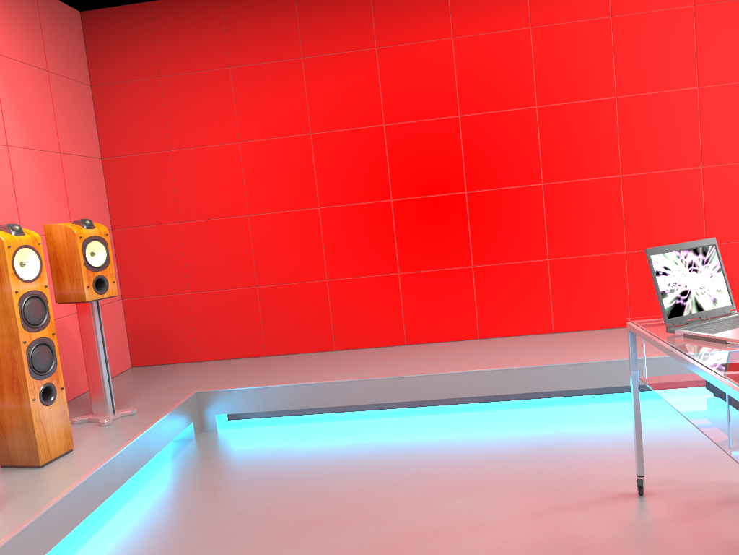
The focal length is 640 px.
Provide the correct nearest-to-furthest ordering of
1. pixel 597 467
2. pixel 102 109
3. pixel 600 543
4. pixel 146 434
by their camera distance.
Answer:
pixel 600 543 → pixel 597 467 → pixel 146 434 → pixel 102 109

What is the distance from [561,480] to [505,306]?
1773 millimetres

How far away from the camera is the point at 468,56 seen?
13.7 feet

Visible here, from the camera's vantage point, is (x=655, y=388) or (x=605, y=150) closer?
(x=655, y=388)

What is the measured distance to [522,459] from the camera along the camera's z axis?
292cm

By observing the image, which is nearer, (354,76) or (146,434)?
(146,434)

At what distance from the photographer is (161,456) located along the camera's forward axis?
136 inches

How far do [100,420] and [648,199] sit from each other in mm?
3532

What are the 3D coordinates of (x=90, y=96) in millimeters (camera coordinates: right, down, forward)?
(-1926, -1248, 4419)

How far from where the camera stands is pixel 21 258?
2748 millimetres

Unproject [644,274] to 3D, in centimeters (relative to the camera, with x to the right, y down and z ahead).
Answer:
(181, -2, 421)

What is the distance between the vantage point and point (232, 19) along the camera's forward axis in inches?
169

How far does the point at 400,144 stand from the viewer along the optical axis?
427 centimetres

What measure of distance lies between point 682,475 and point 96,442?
259 cm

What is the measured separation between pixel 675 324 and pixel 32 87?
12.0ft

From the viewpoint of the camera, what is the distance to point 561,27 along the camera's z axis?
4.09m

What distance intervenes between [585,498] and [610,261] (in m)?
2.11

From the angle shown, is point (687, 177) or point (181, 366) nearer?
point (687, 177)

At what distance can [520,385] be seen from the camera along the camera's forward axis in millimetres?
3570

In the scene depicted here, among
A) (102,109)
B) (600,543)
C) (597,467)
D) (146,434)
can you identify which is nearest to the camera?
(600,543)

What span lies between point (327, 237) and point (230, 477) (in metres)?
1.84

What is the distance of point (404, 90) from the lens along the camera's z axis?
4.23m

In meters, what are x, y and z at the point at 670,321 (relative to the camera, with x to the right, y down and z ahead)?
(1.00, 0.15, 2.12)
